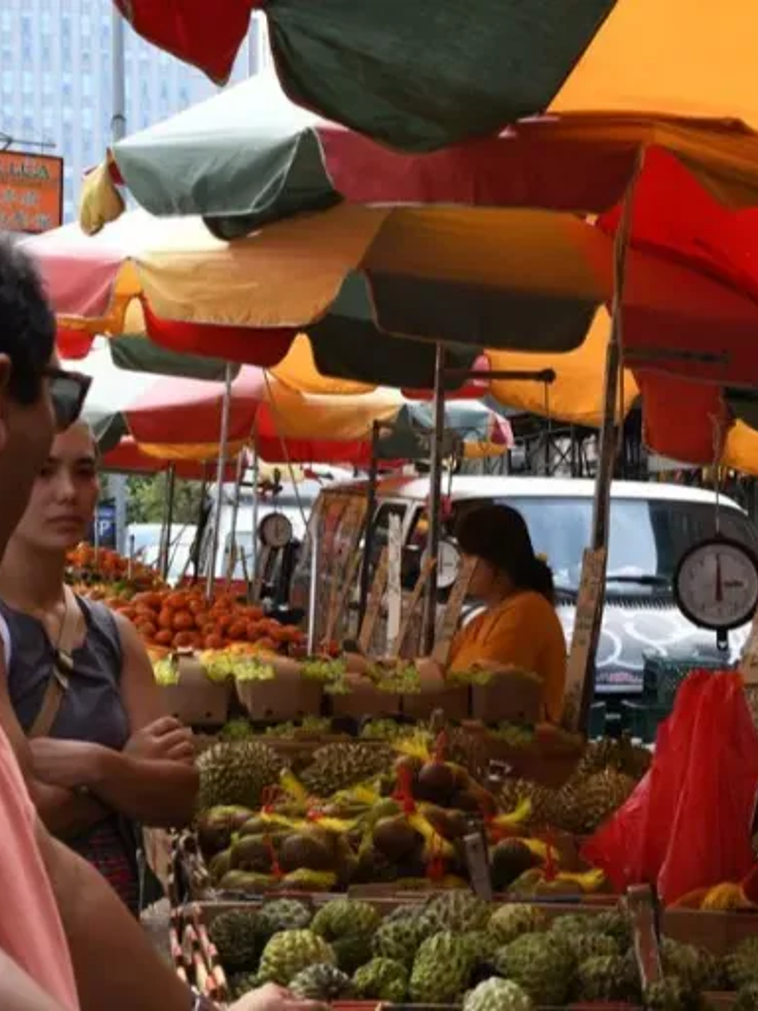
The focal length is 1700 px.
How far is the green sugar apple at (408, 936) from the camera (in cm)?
366.4
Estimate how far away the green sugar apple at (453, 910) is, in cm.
378.9
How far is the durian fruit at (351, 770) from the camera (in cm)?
546.1
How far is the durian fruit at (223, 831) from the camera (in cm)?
462.9
